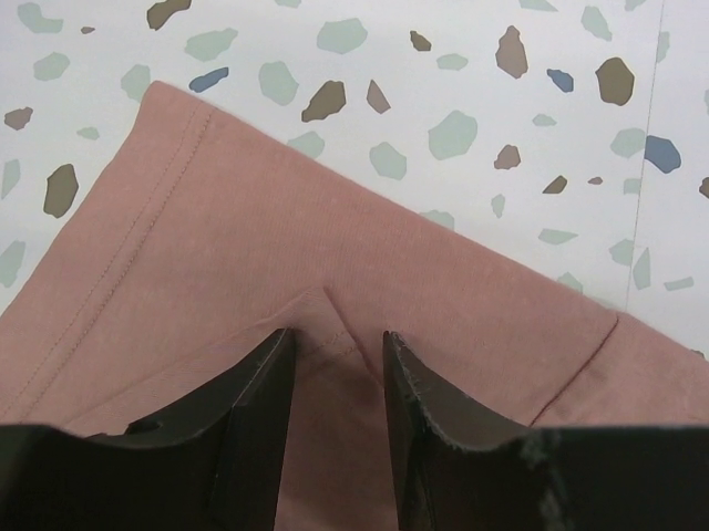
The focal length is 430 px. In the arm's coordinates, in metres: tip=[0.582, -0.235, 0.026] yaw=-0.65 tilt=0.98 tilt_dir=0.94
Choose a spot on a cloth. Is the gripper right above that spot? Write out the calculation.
Cloth: pixel (213, 238)
Going straight down, the gripper lands at: (338, 339)
Error right in the image ~ -0.047 m
Error up in the image ~ 0.037 m
Image right, in the arm's axes = (cos(yaw), sin(yaw)) = (cos(-0.65), sin(-0.65)) = (0.796, -0.605)
Image up, in the arm's axes = (-sin(yaw), cos(yaw)) = (0.605, 0.796)
Move = error right * image right + error up * image up = -0.047 * (0.796, -0.605) + 0.037 * (0.605, 0.796) = (-0.015, 0.058) m
New position = tip + move = (0.582, -0.235) + (-0.015, 0.058) = (0.567, -0.177) m
Distance to move = sqrt((-0.015)**2 + 0.058**2) = 0.060 m
Lined up (within 0.02 m)? 0.060 >= 0.02, so no
